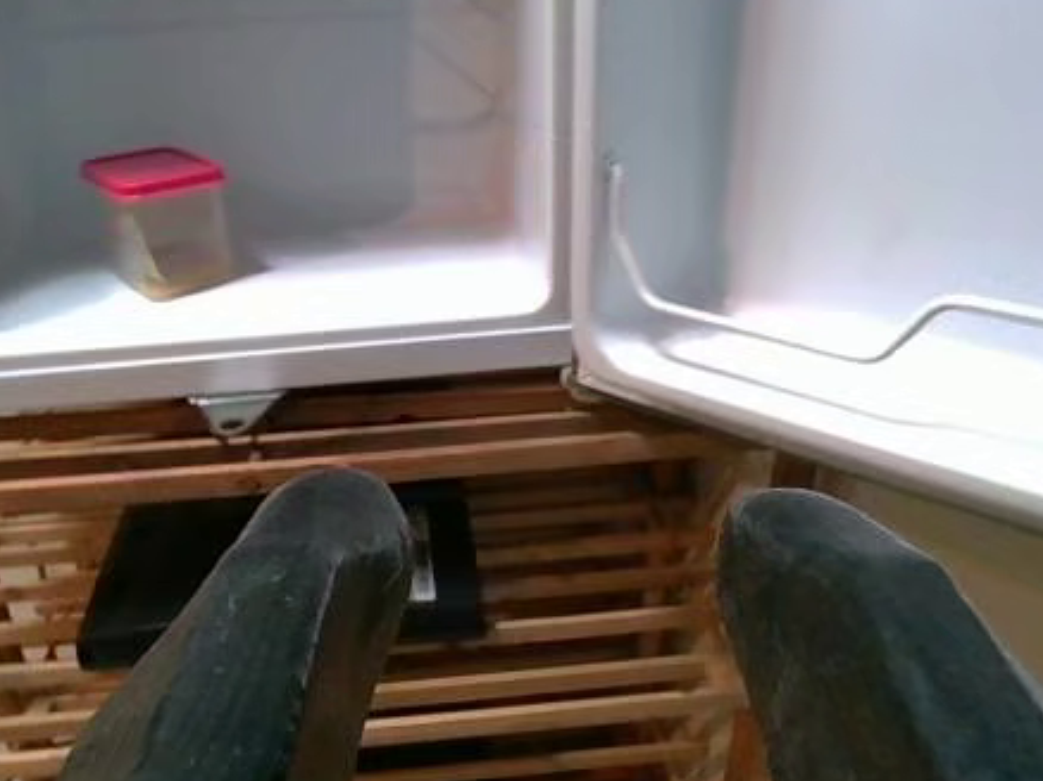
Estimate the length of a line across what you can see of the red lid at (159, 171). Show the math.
Real size ≈ 6.8 cm
Edge pixels: (92, 181), (215, 163)
Size in the image = sqrt((215 - 92)^2 + (181 - 163)^2) = 124 px
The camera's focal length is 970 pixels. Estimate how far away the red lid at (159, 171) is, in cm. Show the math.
Depth = focal length * real size / size in the image = 970 * 6.8 / 124 = 53.2 cm
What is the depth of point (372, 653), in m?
0.09
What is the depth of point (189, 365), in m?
0.50
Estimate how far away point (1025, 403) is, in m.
0.31
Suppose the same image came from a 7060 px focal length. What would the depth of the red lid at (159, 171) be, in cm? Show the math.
Depth = focal length * real size / size in the image = 7060 * 6.8 / 124 = 387.2 cm
